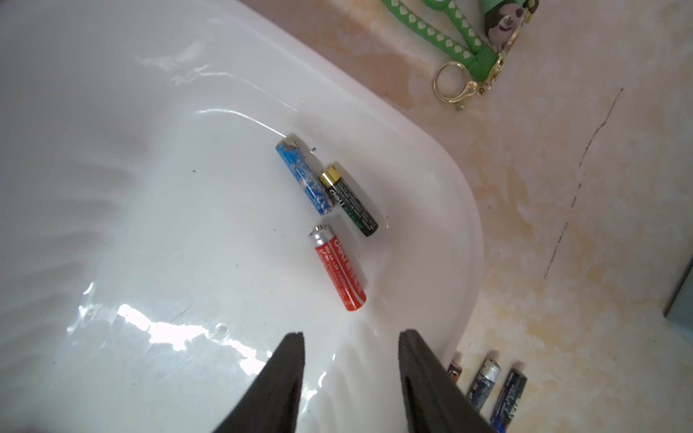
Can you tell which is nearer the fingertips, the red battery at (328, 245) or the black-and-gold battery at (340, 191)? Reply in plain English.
If you compare the red battery at (328, 245) and the black-and-gold battery at (340, 191), the one nearest the gripper jaws is the red battery.
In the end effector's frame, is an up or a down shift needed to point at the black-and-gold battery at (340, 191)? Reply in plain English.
For pointing at the black-and-gold battery at (340, 191), the required vertical shift in the gripper frame is up.
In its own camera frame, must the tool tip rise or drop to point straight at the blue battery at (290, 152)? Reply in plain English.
From the wrist cam's viewpoint, getting the tool on the blue battery at (290, 152) means going up.
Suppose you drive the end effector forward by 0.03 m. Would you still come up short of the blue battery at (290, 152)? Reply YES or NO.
YES
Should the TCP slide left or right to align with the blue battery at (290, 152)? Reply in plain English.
To grasp the blue battery at (290, 152), the jaws have to slide left.
